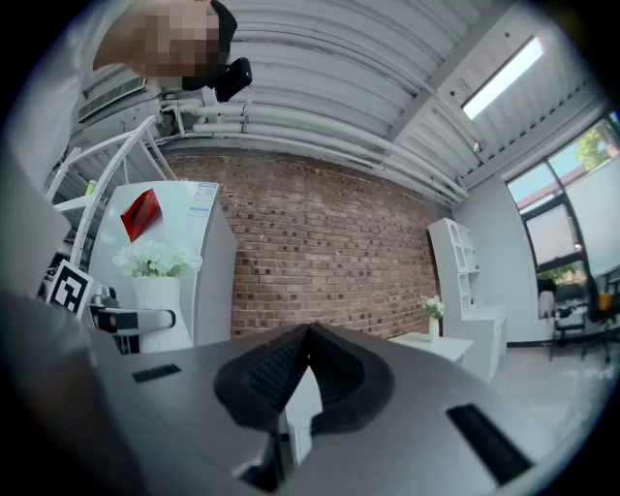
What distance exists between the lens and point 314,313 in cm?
98.2

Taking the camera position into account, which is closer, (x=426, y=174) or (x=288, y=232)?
(x=288, y=232)

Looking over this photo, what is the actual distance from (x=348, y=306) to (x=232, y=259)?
0.880m

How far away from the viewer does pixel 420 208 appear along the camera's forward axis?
1.751 m

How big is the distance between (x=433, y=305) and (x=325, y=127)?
1.783 meters

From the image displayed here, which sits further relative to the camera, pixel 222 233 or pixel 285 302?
pixel 285 302

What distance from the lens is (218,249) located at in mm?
532

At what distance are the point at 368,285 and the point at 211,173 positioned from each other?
1.665m

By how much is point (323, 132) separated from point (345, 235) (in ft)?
3.446

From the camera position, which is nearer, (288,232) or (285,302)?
(285,302)

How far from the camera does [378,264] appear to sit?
4.093 feet

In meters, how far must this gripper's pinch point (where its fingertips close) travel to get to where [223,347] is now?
0.060

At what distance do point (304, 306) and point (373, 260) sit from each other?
724 millimetres

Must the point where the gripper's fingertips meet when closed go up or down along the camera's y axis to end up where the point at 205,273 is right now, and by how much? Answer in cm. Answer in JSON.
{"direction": "down", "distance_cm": 2.8}

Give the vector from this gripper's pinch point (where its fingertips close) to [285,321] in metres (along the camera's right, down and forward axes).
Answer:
(-0.167, 0.432, 0.808)

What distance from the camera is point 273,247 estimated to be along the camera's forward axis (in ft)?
3.401

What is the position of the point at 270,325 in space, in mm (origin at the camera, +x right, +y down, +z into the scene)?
(-266, 508, 880)

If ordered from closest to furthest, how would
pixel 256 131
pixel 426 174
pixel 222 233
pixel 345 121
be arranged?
pixel 222 233
pixel 256 131
pixel 345 121
pixel 426 174

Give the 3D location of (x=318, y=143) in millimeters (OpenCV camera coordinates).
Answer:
(68, -1016, 1239)

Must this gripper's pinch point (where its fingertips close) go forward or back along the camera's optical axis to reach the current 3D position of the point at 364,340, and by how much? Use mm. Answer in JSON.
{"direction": "back", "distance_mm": 30}

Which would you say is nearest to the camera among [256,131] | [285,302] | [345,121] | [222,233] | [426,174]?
[222,233]

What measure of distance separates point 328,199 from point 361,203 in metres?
0.366

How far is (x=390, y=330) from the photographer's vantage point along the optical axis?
3.590ft

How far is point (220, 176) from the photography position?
107.2 cm

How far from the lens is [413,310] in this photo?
121.7cm

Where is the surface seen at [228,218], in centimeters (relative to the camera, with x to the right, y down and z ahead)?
(-62.0, -22.7, 99.7)

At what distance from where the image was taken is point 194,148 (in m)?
1.080
